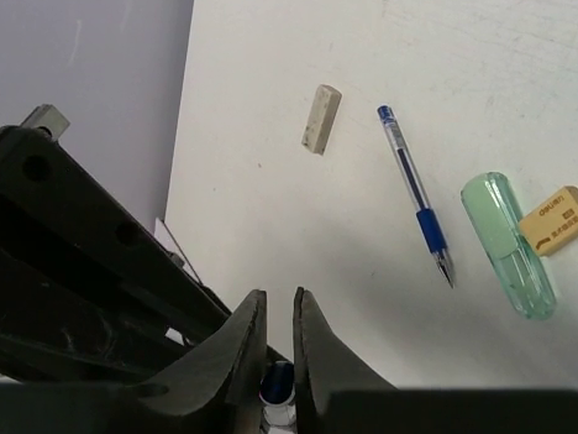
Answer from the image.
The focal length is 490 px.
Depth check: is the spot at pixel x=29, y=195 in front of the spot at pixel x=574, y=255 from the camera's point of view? Yep.
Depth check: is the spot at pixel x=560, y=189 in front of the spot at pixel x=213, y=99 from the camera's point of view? Yep.
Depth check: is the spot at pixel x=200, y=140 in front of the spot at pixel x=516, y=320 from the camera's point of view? Nope.
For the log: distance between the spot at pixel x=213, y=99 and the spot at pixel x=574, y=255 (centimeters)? 47.3
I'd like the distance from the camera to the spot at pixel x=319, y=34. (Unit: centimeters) 42.3
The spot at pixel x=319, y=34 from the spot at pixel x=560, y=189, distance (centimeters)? 25.8
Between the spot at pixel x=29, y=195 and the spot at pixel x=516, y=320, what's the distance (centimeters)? 25.1
